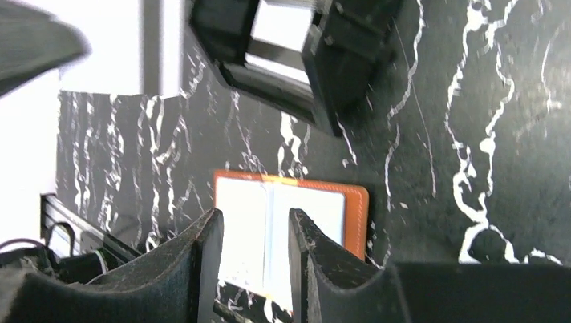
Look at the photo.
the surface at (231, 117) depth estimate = 323 mm
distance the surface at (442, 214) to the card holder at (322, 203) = 76 mm
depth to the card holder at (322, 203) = 243 mm
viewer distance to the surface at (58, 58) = 152 mm
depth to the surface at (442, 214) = 205 mm
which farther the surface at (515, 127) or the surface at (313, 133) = the surface at (313, 133)
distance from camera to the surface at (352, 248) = 229 mm
